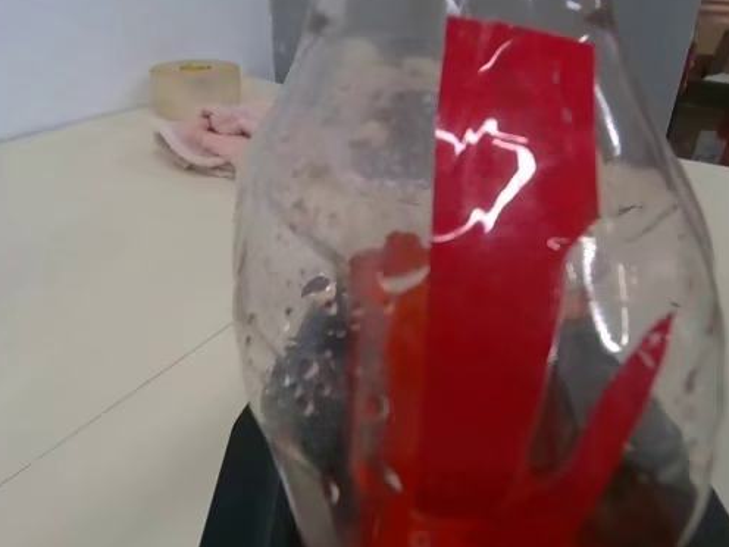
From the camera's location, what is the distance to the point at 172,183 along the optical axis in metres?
0.460

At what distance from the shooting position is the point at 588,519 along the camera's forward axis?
0.205 ft

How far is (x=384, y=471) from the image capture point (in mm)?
62

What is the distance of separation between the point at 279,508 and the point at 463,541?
0.022 meters

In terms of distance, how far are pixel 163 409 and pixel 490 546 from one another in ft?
0.700

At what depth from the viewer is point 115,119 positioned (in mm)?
620

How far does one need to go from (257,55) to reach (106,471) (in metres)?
0.708

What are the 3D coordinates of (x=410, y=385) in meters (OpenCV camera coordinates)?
(0.005, 0.012, 0.062)

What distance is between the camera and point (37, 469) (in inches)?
8.99

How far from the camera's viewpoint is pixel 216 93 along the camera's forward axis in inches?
25.07

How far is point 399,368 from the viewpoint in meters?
0.062

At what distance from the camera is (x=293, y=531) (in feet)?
0.230

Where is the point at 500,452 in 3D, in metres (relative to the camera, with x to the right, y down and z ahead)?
(0.014, 0.018, 0.059)

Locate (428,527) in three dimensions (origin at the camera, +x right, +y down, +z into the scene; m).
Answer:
(0.007, 0.030, 0.068)

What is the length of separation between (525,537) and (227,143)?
464mm

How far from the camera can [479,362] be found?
2.40 inches
